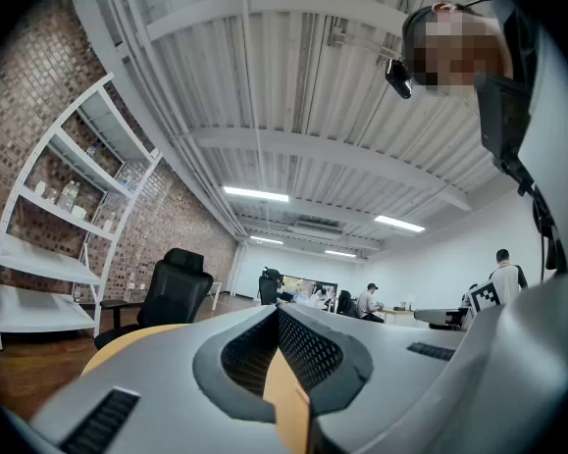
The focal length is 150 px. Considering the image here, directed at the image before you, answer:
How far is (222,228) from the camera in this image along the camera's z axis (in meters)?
4.27

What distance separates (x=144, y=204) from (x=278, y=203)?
2.45 meters

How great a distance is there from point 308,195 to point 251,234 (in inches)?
111.90

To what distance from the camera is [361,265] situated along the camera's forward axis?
5.26 m

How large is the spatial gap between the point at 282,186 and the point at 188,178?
1.80m

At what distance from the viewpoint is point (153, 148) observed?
1482mm

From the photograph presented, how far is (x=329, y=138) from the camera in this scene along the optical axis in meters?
1.77

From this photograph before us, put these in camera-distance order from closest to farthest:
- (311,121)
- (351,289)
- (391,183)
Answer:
(311,121), (391,183), (351,289)

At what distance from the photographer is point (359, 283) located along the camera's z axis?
5.03 meters

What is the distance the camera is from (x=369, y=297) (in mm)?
2543

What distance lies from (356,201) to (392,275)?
2.69 m

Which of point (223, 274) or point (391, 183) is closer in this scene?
point (391, 183)

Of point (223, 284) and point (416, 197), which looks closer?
point (416, 197)

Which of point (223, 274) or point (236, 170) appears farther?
point (223, 274)

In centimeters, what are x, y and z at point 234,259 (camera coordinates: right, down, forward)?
(-184.6, 122.7, 535.7)

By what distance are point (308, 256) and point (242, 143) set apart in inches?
175.13

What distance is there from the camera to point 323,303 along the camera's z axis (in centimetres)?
235.7

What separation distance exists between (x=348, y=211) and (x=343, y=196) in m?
0.49

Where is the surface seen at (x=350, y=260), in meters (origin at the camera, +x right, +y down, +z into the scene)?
(2.501, 1.251, 5.239)

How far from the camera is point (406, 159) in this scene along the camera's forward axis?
66.50 inches

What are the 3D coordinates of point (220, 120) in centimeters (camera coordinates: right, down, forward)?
(-86.2, -146.5, 166.5)

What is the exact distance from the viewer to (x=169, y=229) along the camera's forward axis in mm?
2156

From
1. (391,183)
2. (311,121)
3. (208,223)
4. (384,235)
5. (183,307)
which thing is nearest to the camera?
(183,307)
